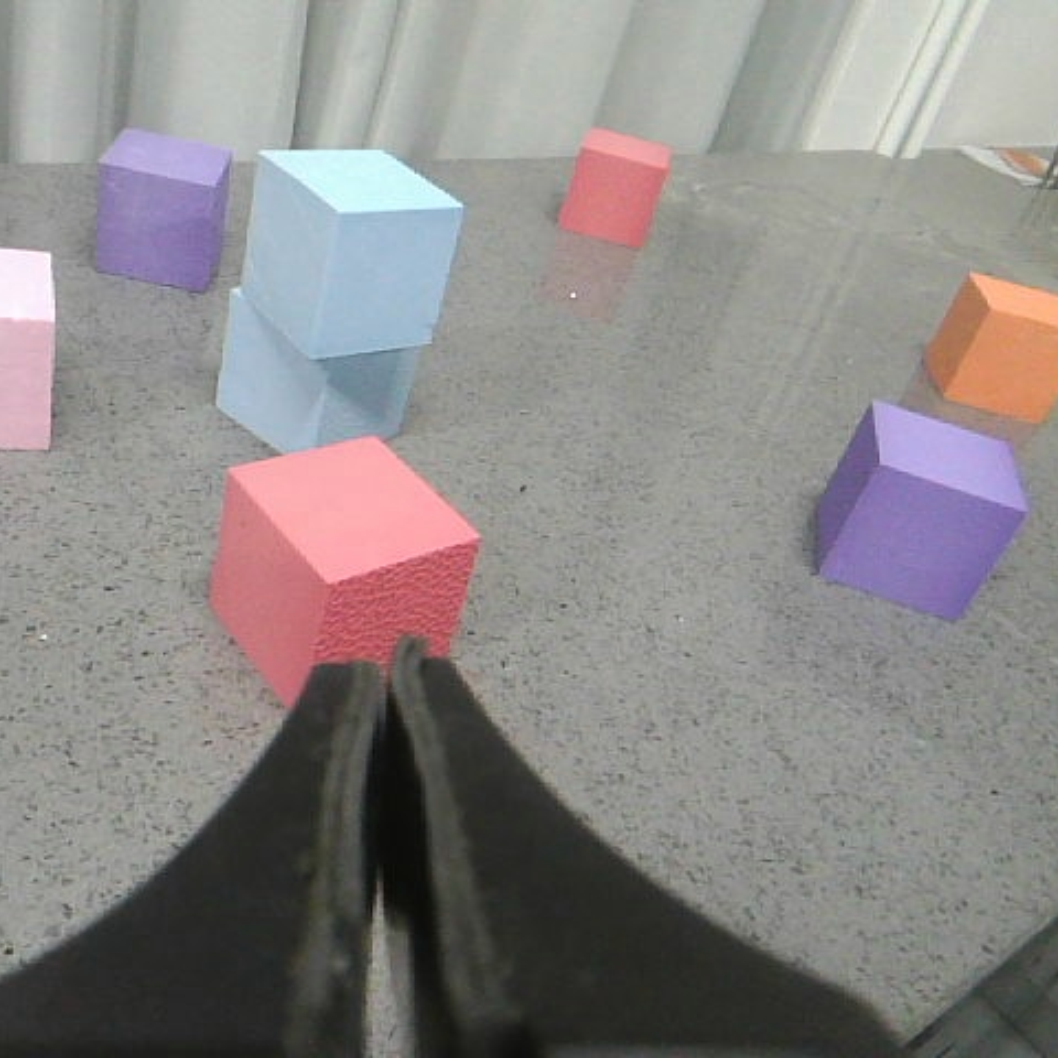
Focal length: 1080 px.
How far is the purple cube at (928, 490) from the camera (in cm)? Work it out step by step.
Real size ~ 7.9 cm
Endpoints: (892, 598), (950, 427)
Apparent size = sqrt((950 - 892)**2 + (598 - 427)**2) = 181 px
Distance from the camera = focal length * real size / apparent size = 1080 * 7.9 / 181 = 47.1 cm
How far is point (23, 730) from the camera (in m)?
0.323
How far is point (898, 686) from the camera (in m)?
0.421
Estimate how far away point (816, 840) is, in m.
0.347
